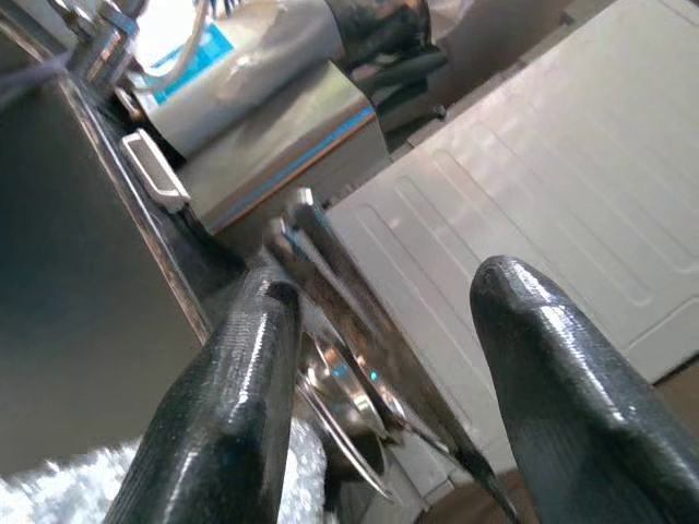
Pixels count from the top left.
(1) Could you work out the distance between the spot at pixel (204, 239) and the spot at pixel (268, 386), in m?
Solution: 0.407 meters
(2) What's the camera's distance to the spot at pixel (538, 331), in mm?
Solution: 71 millimeters
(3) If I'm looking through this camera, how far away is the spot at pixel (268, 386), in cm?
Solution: 6.4 centimeters
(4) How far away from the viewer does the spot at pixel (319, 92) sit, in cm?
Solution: 47.2 centimeters
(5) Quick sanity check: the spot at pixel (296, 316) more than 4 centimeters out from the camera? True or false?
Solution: True
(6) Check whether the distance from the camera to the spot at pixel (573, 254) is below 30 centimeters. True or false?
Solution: False
